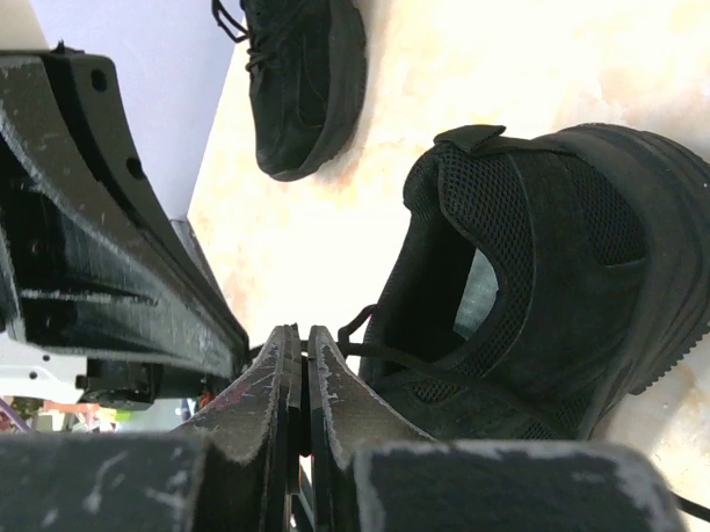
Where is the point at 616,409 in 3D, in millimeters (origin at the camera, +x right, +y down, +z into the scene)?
(113, 62, 224)

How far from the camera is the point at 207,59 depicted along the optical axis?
0.691 meters

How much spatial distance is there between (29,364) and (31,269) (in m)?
0.352

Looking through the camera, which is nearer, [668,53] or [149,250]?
[149,250]

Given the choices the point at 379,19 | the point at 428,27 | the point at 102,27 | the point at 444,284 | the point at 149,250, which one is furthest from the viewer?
the point at 102,27

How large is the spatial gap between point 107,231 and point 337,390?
0.106m

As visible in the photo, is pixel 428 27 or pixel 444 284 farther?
pixel 428 27

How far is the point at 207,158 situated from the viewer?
2.281 ft

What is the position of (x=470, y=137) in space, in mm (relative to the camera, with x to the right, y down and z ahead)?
(36, -40, 160)

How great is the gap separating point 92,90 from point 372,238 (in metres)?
0.235

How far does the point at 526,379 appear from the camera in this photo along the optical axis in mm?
170

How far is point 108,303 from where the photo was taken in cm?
17.3

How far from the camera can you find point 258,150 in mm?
407

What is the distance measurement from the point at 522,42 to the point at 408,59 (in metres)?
0.097

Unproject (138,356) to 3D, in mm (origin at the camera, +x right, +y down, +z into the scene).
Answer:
(-77, 32, 174)

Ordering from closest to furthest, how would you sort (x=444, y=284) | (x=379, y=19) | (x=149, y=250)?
(x=149, y=250)
(x=444, y=284)
(x=379, y=19)

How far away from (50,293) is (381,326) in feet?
0.408

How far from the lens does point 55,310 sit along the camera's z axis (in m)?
0.179

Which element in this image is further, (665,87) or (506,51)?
(506,51)

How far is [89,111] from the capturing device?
0.164 metres

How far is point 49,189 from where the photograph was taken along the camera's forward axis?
0.148 metres

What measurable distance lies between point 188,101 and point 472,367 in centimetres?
66.6

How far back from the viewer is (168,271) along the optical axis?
0.166 m
